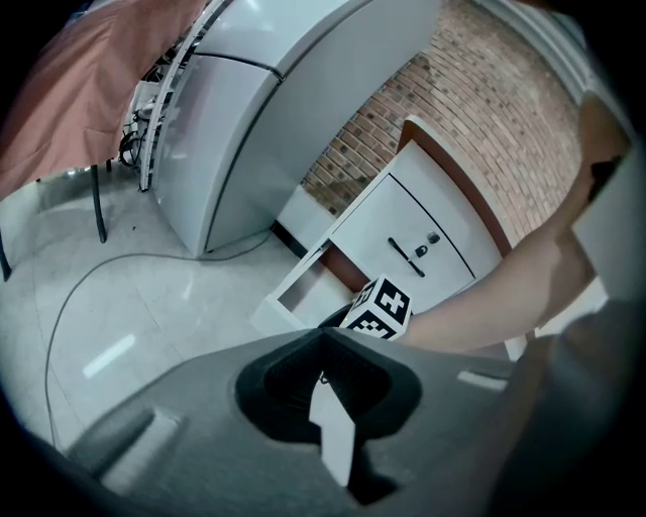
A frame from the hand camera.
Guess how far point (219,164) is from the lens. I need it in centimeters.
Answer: The depth is 31.1 centimeters.
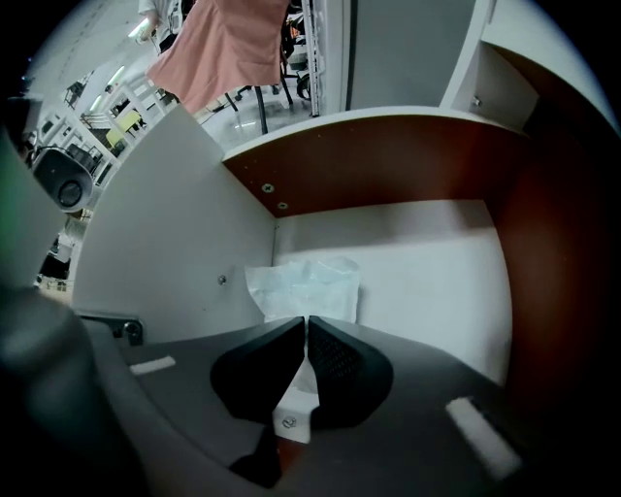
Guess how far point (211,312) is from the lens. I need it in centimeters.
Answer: The depth is 8.6 centimeters.
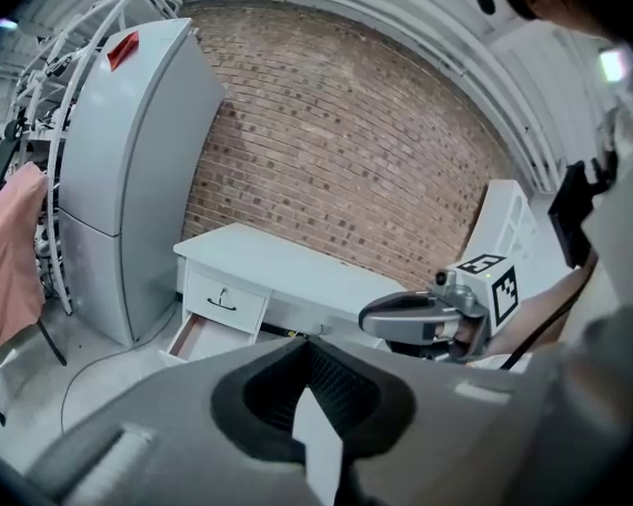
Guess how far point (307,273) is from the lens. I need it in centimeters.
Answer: The depth is 70.8 centimeters.
